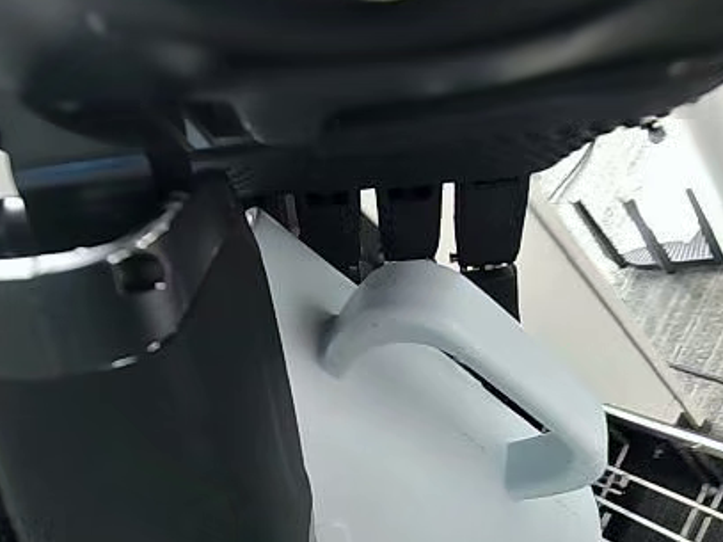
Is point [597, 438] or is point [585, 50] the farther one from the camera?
point [597, 438]
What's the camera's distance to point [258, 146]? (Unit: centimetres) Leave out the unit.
6.2
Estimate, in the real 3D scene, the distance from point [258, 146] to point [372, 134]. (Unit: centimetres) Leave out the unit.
1.3
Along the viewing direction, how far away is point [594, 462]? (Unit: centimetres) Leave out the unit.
10.9
